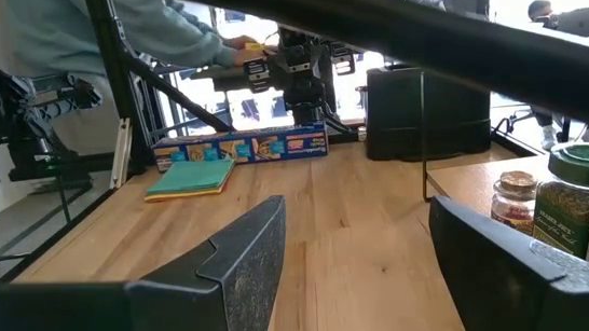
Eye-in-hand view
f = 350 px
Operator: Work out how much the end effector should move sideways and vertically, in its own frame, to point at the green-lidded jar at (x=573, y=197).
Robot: Right by 14.3 centimetres and down by 4.8 centimetres
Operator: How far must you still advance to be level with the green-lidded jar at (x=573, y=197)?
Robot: About 9.6 centimetres
